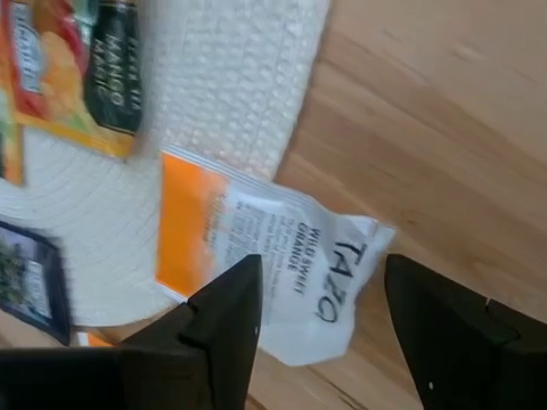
Is the spot at (205, 212) nearer to the camera than the mat at (233, 80), or the other way round?
=> Closer: the mat at (233, 80)
How far away from the viewer does the spot at (365, 316) sit?
=> Around 11.9 cm.
Can you tell how far the spot at (460, 368) is from the camera?
=> Approximately 6.7 cm.
Of the spot at (121, 180) and the spot at (324, 303), which is a longer way from the camera?
=> Probably the spot at (121, 180).
Taking depth into account, what's the distance between the spot at (96, 172) and the mat at (233, 80)?
=> Straight line: 8.4 cm.
The spot at (96, 172) or the spot at (434, 273): which one is farther away from the camera?
=> The spot at (96, 172), it's more distant.
